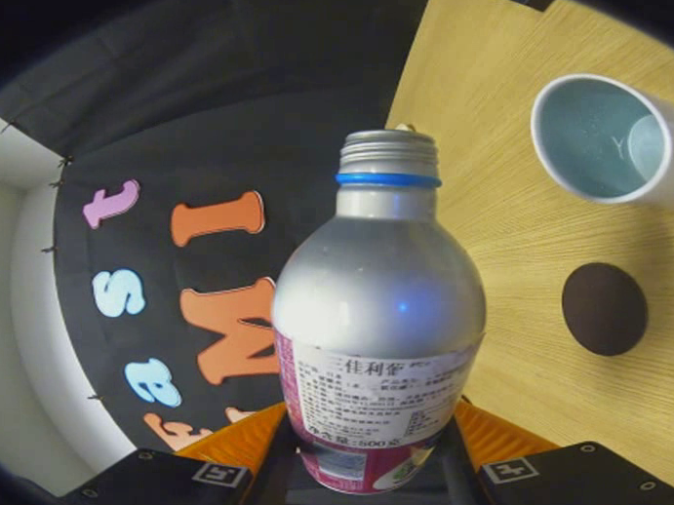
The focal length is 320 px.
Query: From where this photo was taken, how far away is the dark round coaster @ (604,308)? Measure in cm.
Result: I'd estimate 14.9 cm.
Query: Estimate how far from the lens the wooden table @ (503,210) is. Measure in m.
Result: Around 0.256 m.
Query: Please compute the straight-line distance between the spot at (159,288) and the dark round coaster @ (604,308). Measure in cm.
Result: Looks like 80.8 cm.
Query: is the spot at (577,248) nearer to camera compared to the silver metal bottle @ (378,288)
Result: no
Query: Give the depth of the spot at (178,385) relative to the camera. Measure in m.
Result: 0.700 m.
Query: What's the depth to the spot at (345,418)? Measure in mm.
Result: 84 mm.
